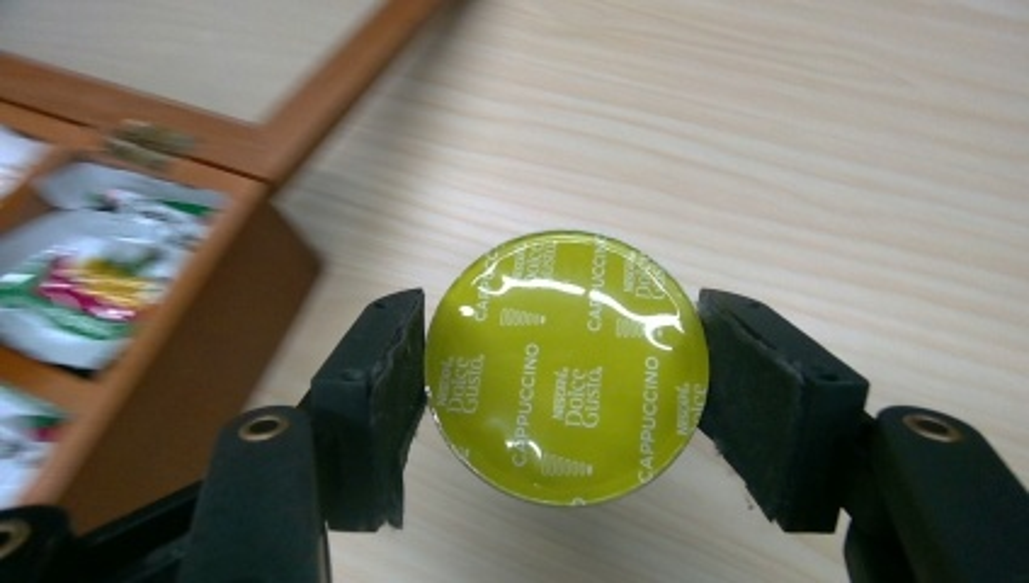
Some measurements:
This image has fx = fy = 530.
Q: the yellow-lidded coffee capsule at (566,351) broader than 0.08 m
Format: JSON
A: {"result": false}
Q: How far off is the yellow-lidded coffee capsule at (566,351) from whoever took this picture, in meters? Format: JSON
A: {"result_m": 0.089}
